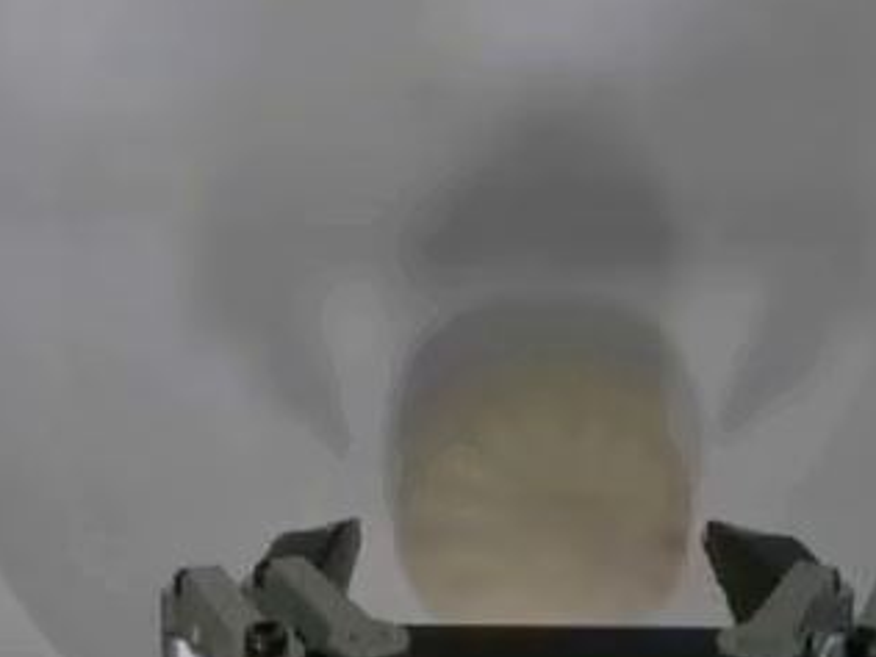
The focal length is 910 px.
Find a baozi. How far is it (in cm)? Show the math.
Location: (544, 464)
Edge pixels: (389, 461), (697, 461)
Apparent size = 697 - 389 = 308 px
Actual size ≈ 9.0 cm
Depth = focal length × actual size / apparent size = 910 × 9.0 / 308 = 26.6 cm
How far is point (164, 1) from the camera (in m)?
0.248
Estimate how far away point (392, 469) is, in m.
0.261
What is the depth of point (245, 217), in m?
0.257
